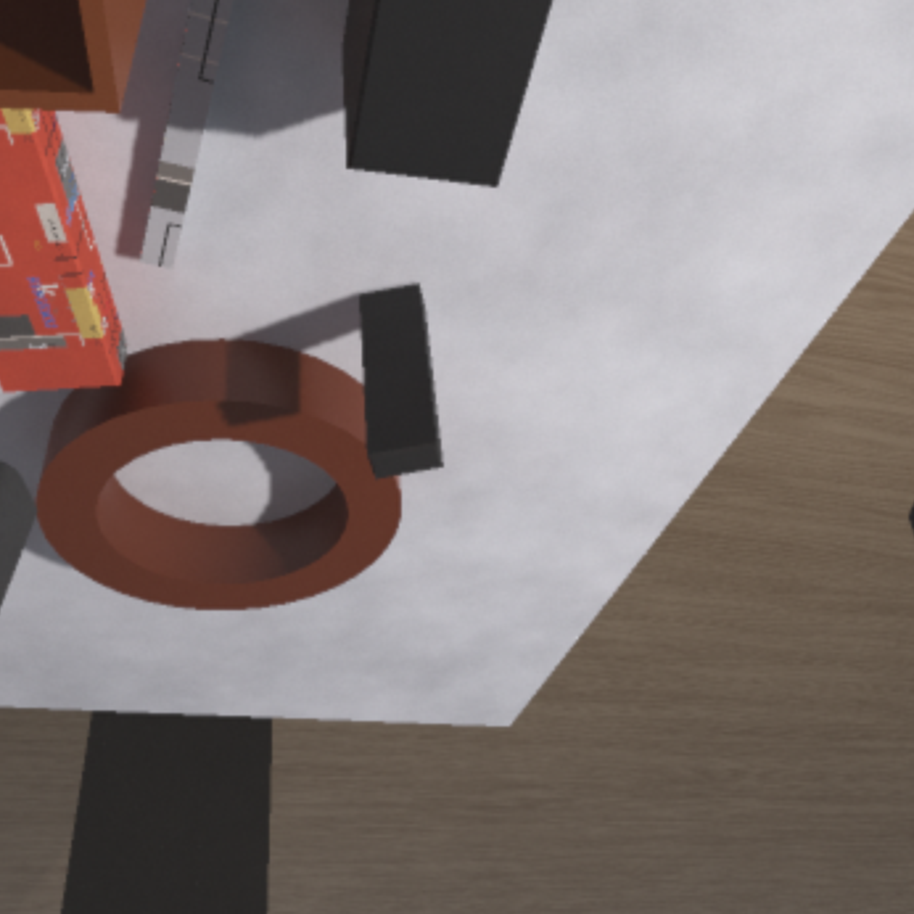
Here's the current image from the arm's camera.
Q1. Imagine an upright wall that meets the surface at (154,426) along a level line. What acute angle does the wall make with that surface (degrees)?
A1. 90°

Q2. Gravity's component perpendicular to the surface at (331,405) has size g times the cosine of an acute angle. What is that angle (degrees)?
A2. 89°

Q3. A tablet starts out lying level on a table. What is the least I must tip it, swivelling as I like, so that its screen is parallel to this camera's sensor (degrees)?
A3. 52°

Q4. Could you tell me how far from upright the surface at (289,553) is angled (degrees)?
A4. 0°

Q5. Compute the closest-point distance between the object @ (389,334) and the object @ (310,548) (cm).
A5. 2.2 cm

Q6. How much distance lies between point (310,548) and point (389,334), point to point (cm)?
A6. 10.5 cm

